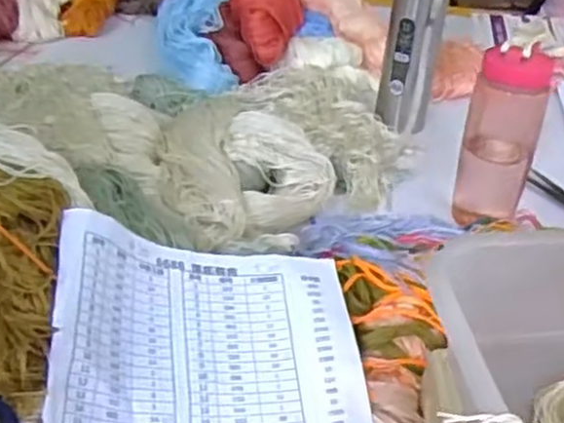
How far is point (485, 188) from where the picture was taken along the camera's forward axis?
73.3 cm

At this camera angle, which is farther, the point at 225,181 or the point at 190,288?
the point at 225,181

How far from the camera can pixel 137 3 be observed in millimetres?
1145

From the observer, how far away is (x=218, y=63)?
3.026 ft

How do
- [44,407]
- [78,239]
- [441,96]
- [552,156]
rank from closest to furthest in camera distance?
[44,407], [78,239], [552,156], [441,96]

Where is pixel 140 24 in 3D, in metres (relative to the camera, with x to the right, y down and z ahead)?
(-0.201, -0.266, 1.098)

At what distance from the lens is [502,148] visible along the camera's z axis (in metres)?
0.71

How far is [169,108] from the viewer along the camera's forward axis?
879 mm

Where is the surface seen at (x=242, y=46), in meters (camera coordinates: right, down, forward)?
(-0.049, -0.203, 0.943)

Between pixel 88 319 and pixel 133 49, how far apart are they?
67.5 centimetres

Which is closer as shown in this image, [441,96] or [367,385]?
[367,385]

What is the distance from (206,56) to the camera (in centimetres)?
92.2

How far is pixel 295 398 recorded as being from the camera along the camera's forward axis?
1.571 ft

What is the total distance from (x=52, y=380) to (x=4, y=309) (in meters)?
0.04

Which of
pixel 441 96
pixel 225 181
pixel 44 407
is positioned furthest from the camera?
pixel 441 96

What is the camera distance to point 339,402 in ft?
1.57

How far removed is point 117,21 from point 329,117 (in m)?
0.41

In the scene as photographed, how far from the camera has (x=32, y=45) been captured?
1.01 m

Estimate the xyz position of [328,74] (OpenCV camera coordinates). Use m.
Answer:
(0.059, -0.171, 0.955)

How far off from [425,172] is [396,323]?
34.0cm

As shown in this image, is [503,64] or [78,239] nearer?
[78,239]

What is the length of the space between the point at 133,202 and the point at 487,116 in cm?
34.5

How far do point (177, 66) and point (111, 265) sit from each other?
1.644ft
